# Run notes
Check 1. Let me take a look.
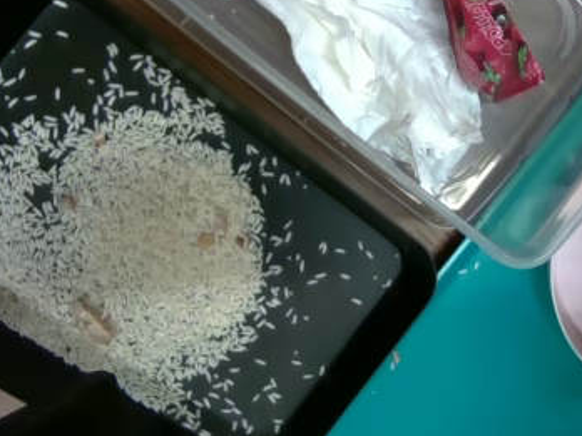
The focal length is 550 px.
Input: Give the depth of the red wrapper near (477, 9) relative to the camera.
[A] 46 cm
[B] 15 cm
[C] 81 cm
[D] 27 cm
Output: [D] 27 cm
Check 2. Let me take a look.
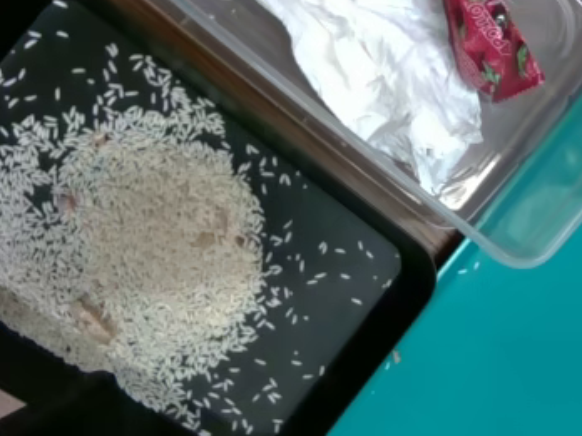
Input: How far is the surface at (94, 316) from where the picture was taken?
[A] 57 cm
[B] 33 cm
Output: [B] 33 cm
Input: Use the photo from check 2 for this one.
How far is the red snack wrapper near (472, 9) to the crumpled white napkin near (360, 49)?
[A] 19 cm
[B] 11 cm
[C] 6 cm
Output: [C] 6 cm
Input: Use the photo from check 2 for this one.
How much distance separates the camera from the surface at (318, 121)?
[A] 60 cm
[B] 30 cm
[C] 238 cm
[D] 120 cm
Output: [B] 30 cm
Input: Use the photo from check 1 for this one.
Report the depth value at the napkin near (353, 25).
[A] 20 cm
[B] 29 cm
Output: [B] 29 cm
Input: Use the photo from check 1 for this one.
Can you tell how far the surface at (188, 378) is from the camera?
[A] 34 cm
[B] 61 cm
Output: [A] 34 cm
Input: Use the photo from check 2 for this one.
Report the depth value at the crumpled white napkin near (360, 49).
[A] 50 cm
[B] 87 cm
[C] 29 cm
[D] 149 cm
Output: [C] 29 cm
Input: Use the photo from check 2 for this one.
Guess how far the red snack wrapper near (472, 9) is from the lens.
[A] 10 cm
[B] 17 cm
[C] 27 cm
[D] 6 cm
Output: [C] 27 cm
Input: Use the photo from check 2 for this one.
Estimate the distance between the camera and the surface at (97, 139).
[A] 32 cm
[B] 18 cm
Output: [A] 32 cm
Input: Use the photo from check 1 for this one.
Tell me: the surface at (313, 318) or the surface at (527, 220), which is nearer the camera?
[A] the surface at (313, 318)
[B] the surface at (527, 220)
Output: [B] the surface at (527, 220)
